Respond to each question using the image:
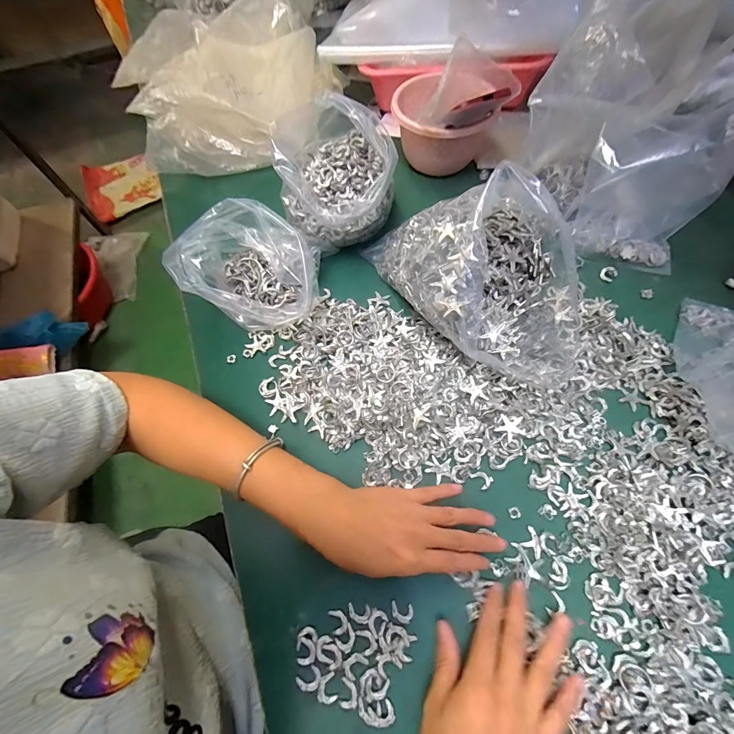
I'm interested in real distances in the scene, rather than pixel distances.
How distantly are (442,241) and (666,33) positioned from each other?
1.615ft

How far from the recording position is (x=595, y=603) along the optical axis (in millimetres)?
300

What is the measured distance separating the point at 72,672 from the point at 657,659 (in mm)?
390

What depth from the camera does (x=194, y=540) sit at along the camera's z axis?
43.3 centimetres

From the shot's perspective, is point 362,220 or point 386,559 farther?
point 362,220

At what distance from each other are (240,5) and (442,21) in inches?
15.01

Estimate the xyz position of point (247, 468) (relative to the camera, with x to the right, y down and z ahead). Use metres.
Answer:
(-0.098, 0.083, 0.296)

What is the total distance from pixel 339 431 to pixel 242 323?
6.80 inches

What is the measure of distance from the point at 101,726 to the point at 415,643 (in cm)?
21.7

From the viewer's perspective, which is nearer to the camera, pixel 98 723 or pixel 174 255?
pixel 98 723

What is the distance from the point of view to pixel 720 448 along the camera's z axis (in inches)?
13.76

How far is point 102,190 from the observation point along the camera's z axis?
1572mm

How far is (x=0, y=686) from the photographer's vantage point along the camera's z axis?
14.8 centimetres

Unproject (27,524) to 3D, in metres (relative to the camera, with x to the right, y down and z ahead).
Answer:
(-0.203, 0.094, 0.215)

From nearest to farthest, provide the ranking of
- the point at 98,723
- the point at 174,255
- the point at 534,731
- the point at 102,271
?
1. the point at 98,723
2. the point at 534,731
3. the point at 174,255
4. the point at 102,271

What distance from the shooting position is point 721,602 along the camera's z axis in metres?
0.297

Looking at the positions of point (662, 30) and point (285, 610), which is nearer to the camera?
point (285, 610)

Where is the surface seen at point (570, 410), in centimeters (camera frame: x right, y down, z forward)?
(21.1, 4.5, 37.3)

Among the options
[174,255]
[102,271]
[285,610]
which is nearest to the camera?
[285,610]

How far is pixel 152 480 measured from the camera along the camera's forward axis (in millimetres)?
1106

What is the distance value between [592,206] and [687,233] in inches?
5.23

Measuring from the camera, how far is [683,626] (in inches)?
11.27

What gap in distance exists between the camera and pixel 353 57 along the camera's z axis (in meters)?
0.548
